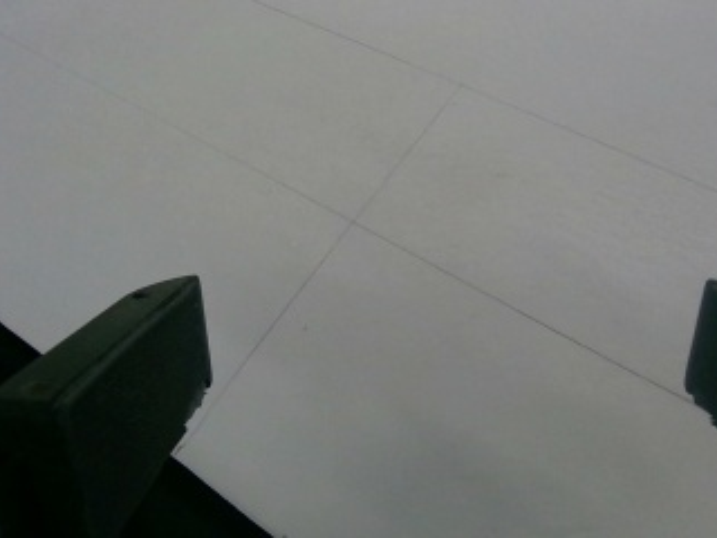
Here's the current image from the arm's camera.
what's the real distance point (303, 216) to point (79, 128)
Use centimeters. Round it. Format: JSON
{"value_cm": 13}
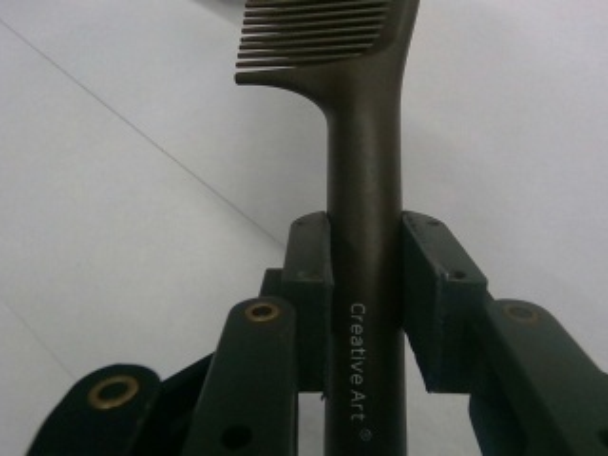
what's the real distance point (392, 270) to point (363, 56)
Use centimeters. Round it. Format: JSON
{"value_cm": 5}
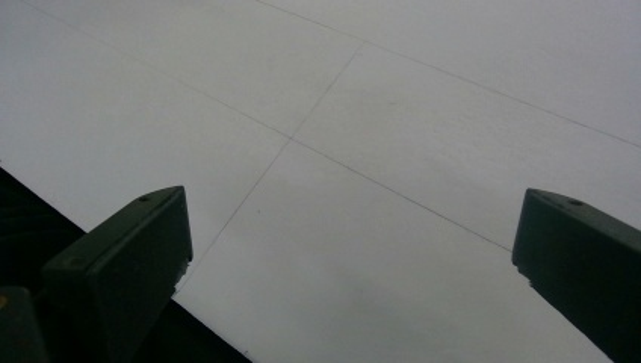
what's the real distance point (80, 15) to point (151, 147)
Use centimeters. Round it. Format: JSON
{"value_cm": 15}
